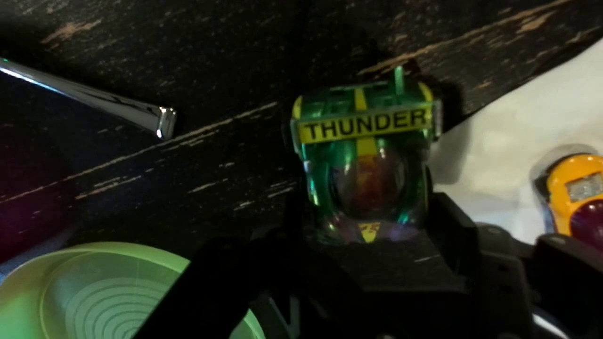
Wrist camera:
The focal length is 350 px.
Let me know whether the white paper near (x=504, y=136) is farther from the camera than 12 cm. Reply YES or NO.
YES.
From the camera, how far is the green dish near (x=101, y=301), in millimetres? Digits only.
223
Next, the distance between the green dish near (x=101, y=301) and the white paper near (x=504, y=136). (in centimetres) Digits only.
25.2
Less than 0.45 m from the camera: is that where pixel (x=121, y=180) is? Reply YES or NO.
YES.
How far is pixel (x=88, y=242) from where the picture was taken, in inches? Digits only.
8.3
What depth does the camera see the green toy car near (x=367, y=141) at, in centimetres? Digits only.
13.1
